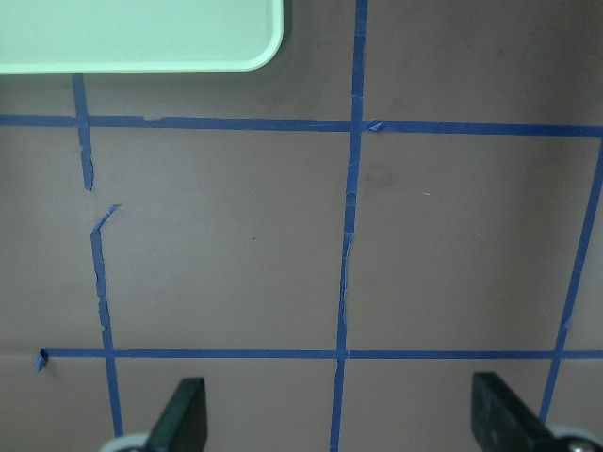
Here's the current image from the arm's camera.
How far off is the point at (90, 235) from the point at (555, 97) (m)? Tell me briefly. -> Measured point to point, the point at (555, 97) and the point at (90, 235) are 0.450 meters apart.
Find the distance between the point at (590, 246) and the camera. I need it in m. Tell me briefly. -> The point at (590, 246) has a depth from the camera of 0.440 meters.
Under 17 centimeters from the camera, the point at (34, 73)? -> no
